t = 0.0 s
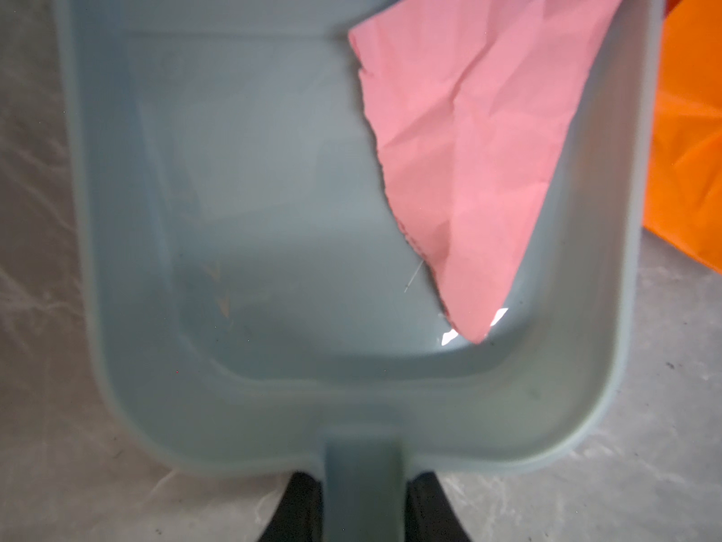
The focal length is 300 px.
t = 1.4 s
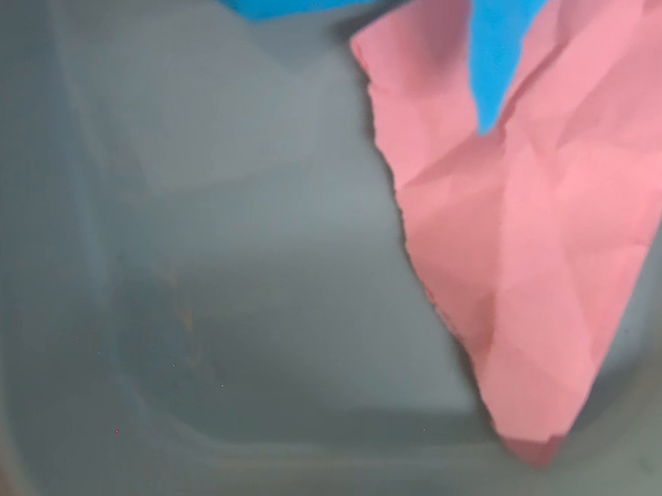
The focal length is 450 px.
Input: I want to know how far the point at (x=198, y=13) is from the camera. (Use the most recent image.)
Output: About 8.5 cm
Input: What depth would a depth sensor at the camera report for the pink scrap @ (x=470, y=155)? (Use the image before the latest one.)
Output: About 7.7 cm
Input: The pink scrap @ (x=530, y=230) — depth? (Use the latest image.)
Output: About 7.7 cm
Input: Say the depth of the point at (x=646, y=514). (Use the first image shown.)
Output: About 10.9 cm
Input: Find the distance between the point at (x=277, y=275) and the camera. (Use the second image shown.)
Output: About 9.0 cm
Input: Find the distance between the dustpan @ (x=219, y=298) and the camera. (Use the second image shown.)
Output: About 9.2 cm
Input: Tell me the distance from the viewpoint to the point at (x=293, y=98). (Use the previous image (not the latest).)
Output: About 7.9 cm
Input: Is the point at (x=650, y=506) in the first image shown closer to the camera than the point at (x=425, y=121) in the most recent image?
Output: No
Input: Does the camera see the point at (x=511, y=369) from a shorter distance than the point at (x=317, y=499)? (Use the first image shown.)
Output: No
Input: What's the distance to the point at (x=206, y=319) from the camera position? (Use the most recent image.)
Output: About 9.3 cm
